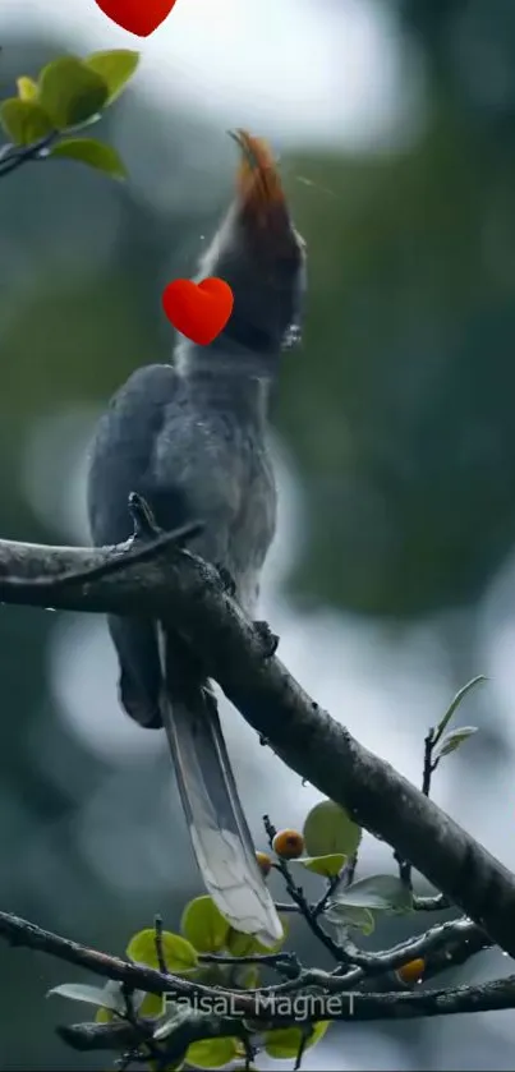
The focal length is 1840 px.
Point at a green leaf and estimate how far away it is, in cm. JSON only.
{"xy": [376, 895], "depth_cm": 92.4}
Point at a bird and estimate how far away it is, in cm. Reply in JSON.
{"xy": [221, 488], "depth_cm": 116.9}
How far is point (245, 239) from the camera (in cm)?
115.0
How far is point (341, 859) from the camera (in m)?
0.934
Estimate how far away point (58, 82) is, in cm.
87.7
